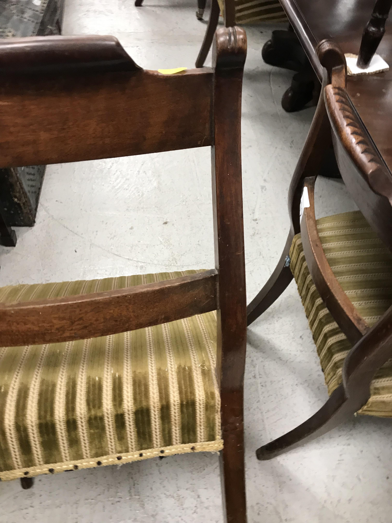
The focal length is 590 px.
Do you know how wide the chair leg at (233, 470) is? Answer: 0.040 m
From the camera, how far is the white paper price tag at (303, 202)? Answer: 1.125 m
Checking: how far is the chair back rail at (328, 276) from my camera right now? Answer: 1.038 m
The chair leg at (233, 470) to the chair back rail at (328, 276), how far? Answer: 0.368 m
